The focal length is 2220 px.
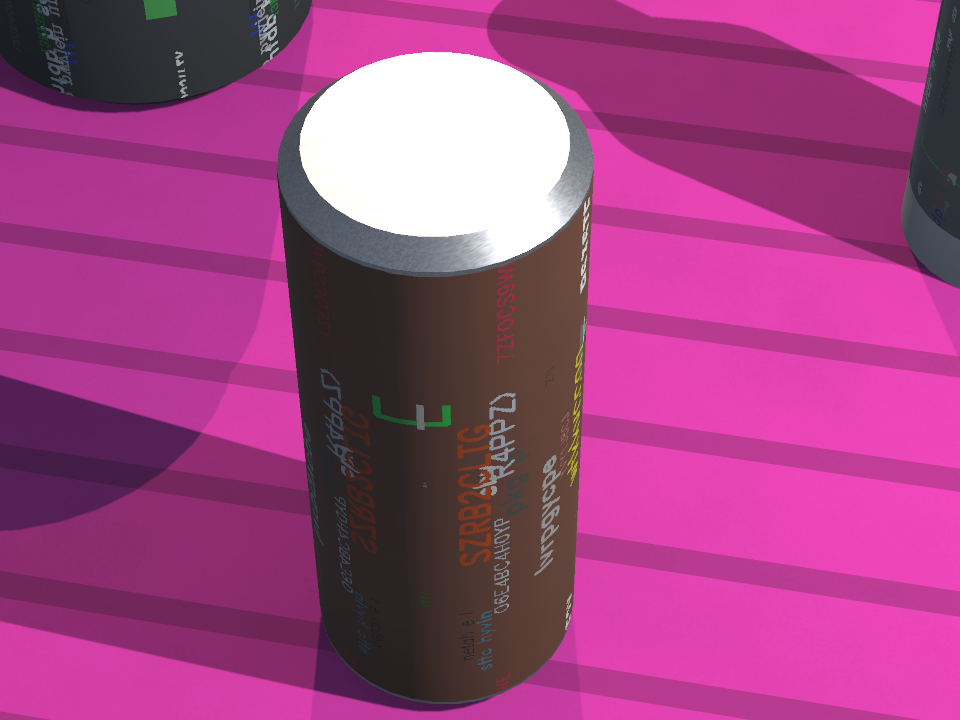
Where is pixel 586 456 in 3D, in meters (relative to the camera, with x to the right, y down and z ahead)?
(0.024, 0.022, 0.496)

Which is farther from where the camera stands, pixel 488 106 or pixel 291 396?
pixel 291 396

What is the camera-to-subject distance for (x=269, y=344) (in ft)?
1.70

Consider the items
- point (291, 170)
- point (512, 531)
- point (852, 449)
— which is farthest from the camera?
point (852, 449)

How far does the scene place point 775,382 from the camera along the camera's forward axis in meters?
0.51

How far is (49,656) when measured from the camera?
461 millimetres

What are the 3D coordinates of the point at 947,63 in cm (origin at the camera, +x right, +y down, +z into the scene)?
(10.4, -6.6, 49.5)

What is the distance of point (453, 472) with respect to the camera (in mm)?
392

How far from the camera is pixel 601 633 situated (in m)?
0.47

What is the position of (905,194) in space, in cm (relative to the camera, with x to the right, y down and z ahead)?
(10.4, -4.0, 54.0)

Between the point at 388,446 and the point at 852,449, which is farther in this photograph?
the point at 852,449

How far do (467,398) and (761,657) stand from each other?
0.381 ft

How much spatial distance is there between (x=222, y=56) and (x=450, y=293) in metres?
0.22

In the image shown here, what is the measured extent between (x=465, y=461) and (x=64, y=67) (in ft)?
0.72

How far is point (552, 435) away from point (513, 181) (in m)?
0.06

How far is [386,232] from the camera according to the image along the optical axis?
1.164 ft

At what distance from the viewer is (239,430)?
0.50 metres

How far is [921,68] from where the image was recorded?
0.58 metres

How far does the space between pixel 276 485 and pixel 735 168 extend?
14.9cm

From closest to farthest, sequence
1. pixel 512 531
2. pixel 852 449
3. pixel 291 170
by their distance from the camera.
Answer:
pixel 291 170, pixel 512 531, pixel 852 449

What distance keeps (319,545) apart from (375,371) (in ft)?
0.23

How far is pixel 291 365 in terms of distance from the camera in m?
0.52
